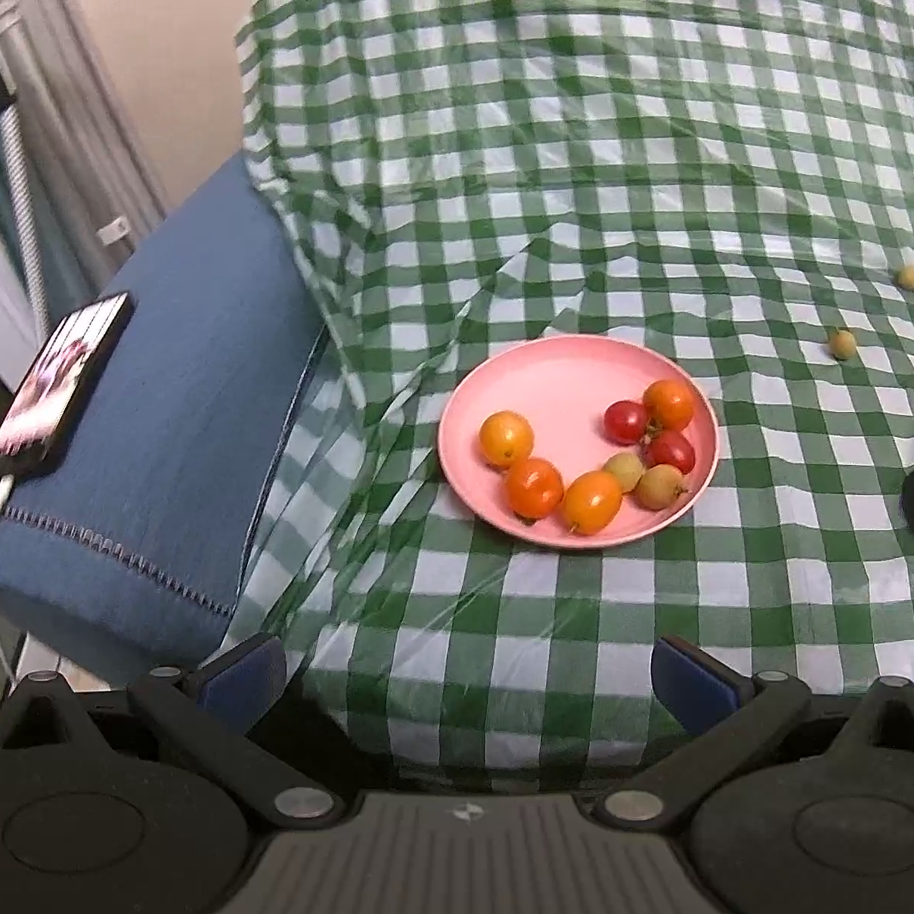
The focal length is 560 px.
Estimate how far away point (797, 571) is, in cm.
31.4
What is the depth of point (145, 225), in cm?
80.3
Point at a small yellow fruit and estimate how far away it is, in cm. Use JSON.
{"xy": [841, 344], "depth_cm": 40.7}
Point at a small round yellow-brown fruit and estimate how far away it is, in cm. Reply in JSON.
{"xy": [909, 279], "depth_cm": 44.3}
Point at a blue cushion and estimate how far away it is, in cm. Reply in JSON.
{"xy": [119, 552], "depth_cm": 24.9}
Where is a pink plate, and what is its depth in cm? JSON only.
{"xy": [560, 381], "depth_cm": 43.6}
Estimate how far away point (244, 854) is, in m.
0.047
